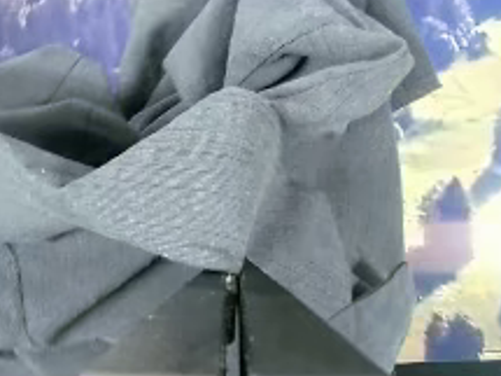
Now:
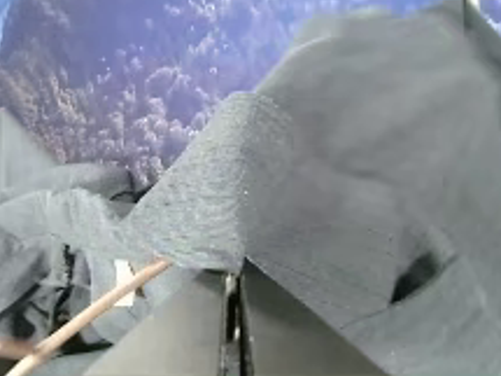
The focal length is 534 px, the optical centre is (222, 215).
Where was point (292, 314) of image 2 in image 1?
on the gripper
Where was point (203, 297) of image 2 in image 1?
moved
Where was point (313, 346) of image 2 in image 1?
on the gripper
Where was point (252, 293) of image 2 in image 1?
on the gripper
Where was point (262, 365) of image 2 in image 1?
moved
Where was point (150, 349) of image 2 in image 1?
on the gripper
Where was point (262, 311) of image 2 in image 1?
on the gripper
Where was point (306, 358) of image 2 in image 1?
on the gripper
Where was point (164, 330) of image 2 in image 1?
on the gripper
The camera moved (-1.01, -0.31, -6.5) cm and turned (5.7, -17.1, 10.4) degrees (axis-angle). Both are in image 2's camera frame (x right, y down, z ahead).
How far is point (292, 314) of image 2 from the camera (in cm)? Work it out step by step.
Match in image 1: it moves with the camera, so can't triangulate
Depth ≈ 12.2 cm
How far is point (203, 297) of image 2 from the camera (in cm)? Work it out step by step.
Match in image 1: it moved, so can't triangulate
Depth ≈ 12.9 cm
